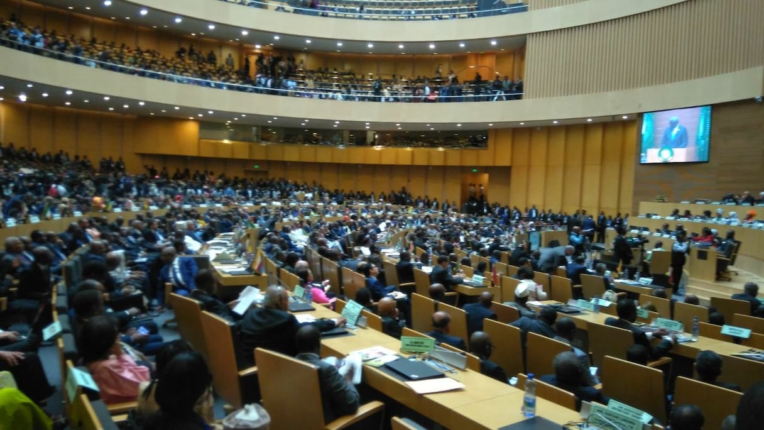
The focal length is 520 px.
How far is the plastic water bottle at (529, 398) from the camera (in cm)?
314.3
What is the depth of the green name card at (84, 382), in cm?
272.7
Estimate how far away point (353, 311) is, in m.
4.96
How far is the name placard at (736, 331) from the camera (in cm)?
549.6
